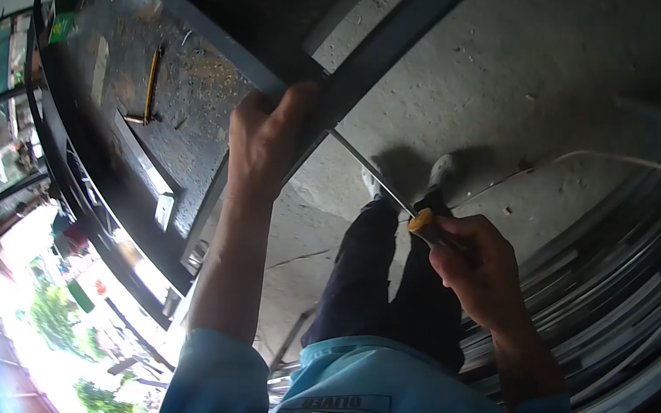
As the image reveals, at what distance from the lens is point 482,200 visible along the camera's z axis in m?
0.935

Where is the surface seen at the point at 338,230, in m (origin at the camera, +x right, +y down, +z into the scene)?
(0.038, 0.115, 1.310)

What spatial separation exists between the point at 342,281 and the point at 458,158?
2.057 ft

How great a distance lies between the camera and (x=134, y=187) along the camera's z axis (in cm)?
46.1

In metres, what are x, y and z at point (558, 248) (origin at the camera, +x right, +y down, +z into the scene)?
(0.612, 0.118, 0.536)

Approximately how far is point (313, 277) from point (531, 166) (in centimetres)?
123.2

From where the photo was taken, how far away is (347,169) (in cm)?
108.4

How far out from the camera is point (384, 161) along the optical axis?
0.993 meters

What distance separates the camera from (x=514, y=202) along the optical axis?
0.880 m

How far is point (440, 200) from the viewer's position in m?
0.904

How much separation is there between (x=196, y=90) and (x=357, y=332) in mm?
488

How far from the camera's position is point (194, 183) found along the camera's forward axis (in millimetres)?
388

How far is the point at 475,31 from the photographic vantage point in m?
0.663

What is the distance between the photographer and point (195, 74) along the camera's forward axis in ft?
0.962

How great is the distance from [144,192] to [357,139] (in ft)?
2.478

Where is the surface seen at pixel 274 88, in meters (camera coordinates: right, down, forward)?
(-0.050, -0.103, 0.220)
